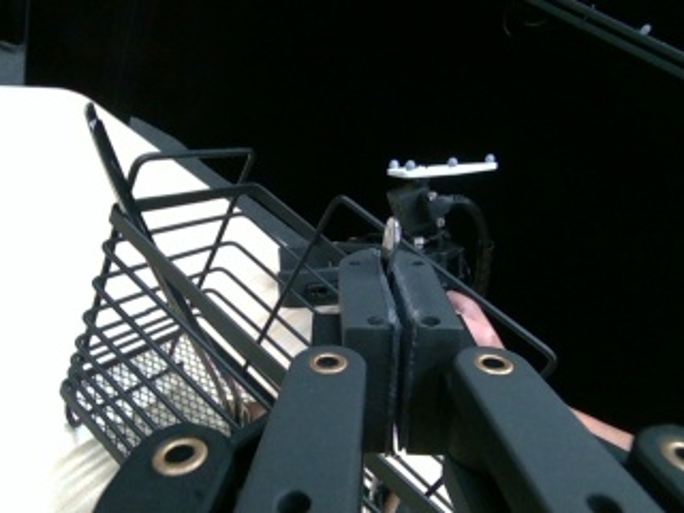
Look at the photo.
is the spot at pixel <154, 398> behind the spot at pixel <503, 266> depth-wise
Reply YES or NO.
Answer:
NO.
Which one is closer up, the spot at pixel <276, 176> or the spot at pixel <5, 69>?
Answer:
The spot at pixel <276, 176> is in front.
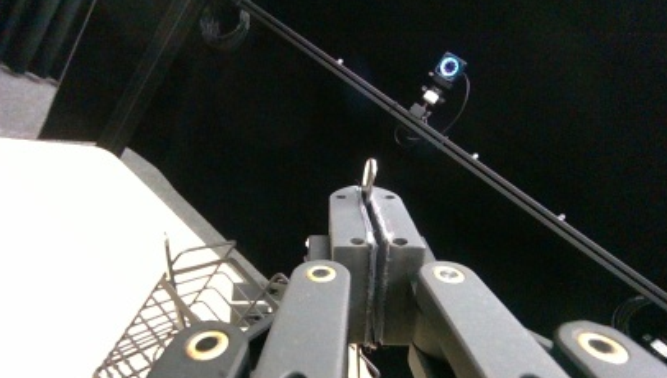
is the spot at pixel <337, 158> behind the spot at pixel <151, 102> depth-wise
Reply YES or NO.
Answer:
NO.
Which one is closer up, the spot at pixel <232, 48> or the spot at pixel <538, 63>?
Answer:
The spot at pixel <538, 63> is in front.
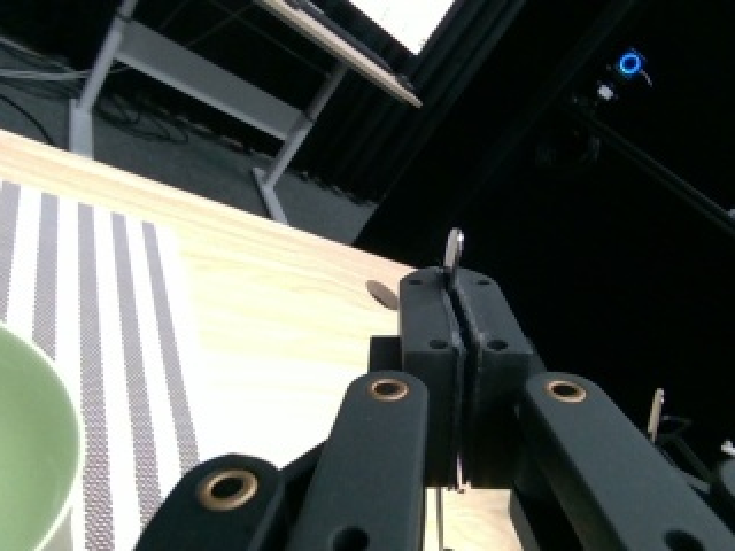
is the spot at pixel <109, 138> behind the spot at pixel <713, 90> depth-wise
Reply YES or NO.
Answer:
YES.
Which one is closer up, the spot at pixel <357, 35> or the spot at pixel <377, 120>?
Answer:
The spot at pixel <357, 35> is in front.
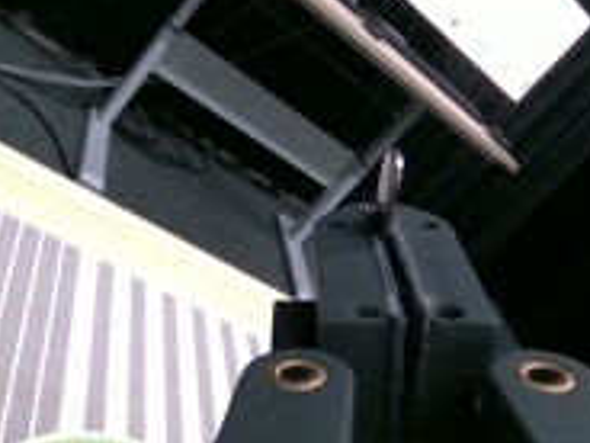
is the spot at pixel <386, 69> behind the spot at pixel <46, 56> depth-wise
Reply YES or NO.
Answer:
NO.
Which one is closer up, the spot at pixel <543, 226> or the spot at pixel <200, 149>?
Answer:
The spot at pixel <543, 226> is in front.
